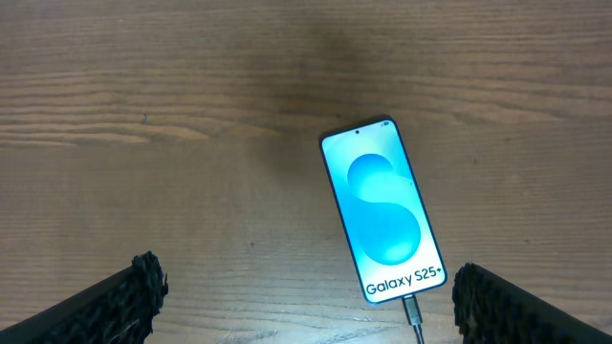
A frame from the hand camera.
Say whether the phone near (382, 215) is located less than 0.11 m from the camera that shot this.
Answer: no
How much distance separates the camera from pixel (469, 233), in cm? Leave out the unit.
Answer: 28.5
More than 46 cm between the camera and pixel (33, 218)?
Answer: no
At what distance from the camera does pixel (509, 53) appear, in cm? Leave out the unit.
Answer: 31.0
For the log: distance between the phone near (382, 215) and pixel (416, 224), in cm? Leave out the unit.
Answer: 3.0
